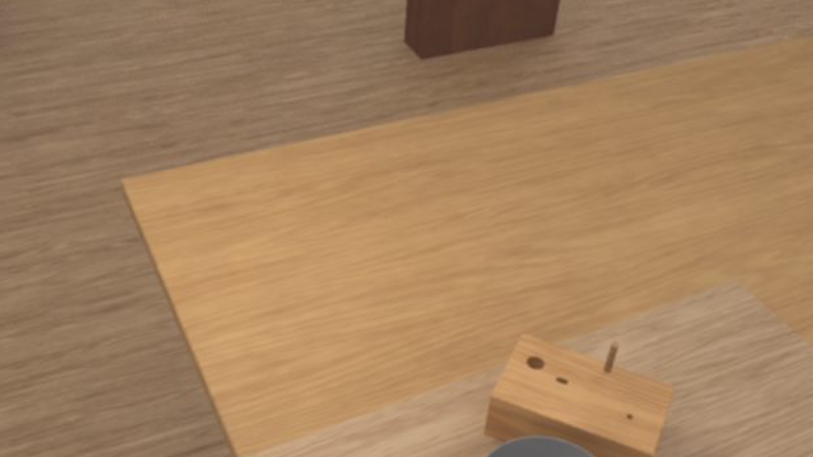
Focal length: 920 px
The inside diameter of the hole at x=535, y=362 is 0.019 meters.
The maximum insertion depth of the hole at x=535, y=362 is 0.014 meters.
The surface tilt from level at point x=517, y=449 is 69°.
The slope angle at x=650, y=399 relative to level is 0°.
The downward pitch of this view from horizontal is 38°.
